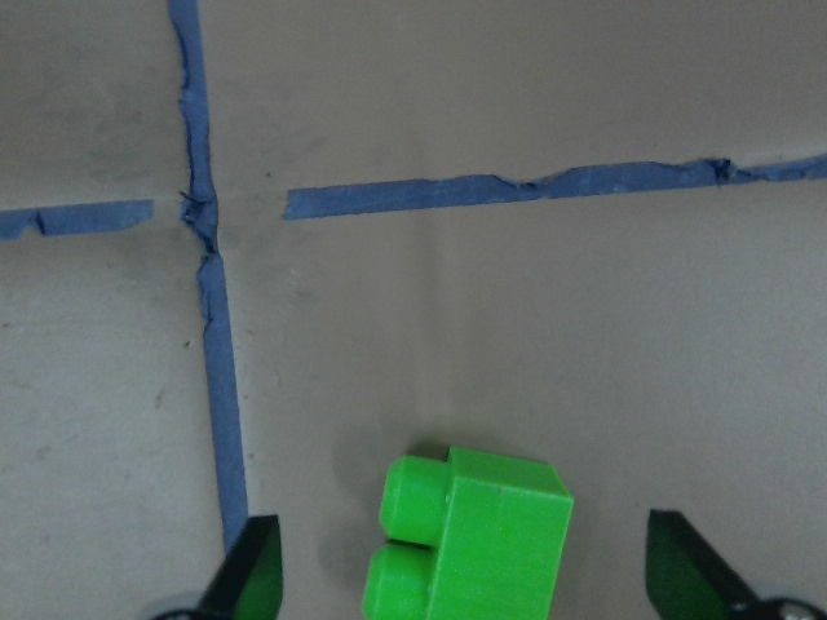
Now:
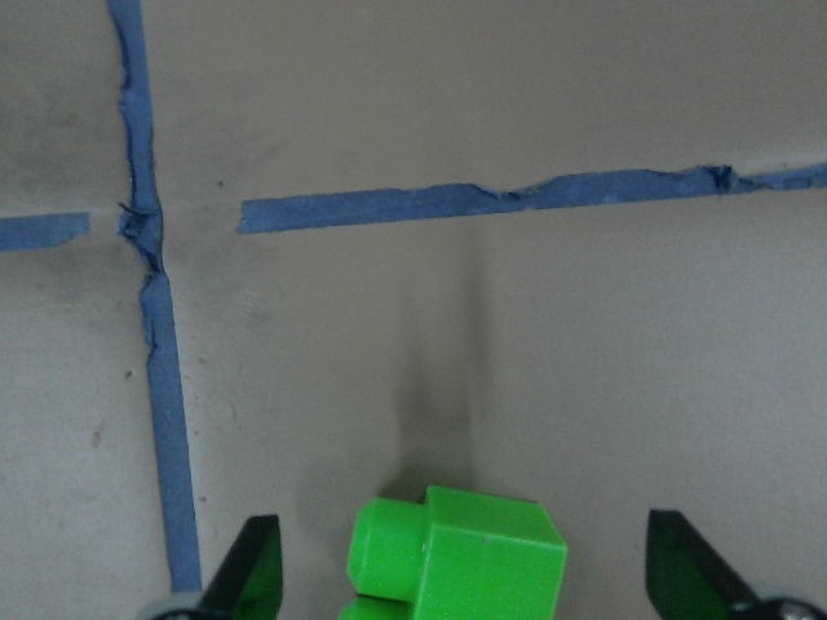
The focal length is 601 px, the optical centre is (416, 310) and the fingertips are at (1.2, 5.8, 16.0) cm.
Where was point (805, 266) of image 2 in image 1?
[798, 251]
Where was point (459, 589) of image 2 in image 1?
[477, 533]
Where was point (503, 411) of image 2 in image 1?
[518, 380]
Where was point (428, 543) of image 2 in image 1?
[451, 494]
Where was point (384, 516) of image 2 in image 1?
[412, 471]
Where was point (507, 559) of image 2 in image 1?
[520, 509]
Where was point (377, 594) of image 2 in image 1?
[406, 539]
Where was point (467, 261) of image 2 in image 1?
[488, 245]
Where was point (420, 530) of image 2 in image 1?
[444, 483]
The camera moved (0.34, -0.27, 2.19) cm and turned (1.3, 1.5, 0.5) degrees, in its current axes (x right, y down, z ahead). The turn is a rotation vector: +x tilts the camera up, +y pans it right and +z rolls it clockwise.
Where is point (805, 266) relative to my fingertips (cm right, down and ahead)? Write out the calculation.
Same point in image 1: (798, 251)
Lens distortion: small
Corrected for the turn = (798, 251) rotated by (-1.3, -1.5, -0.5) degrees = (775, 262)
Parallax in x = 775 - 805 = -30 px
Pixels from centre = 775 - 416 = 359 px
Depth = (focal length × move right - pixels from centre × move ahead) / parallax = (601 × 0.34 - 359 × 2.19) / (-30) = (204.34 - 786.21) / (-30) = -581.87 / (-30) = 19.4 cm
Right of the camera = (x - centre x) × depth / focal length = (805 - 416) × 19.4 / 601 = 12.6 cm
Down from the camera = (y - centre y) × depth / focal length = (266 - 310) × 19.4 / 601 = -1.4 cm
From the fingertips = (right, down, depth) - fingertips = (12.6, -1.4, 19.4) - (1.2, 5.8, 16.0) = (11.4, -7.2, 3.4) cm
Between the fingers? no
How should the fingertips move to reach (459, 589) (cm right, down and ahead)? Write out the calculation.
Same point in image 1: (477, 533)
Lens distortion: small
Corrected for the turn = (477, 533) rotated by (-1.3, -1.5, -0.5) degrees = (464, 548)
Parallax in y = 548 - 589 = -41 px
Pixels from centre = 548 - 310 = 238 px
Depth = (focal length × move down - pixels from centre × move ahead) / parallax = (601 × (-0.27) - 238 × 2.19) / (-41) = (-162.27 - 521.22) / (-41) = -683.49 / (-41) = 16.7 cm
Right of the camera = (x - centre x) × depth / focal length = (459 - 416) × 16.7 / 601 = 1.2 cm
Down from the camera = (y - centre y) × depth / focal length = (589 - 310) × 16.7 / 601 = 7.8 cm
From the fingertips = (right, down, depth) - fingertips = (1.2, 7.8, 16.7) - (1.2, 5.8, 16.0) = (0.0, 2.0, 0.7) cm
Between the fingers? no
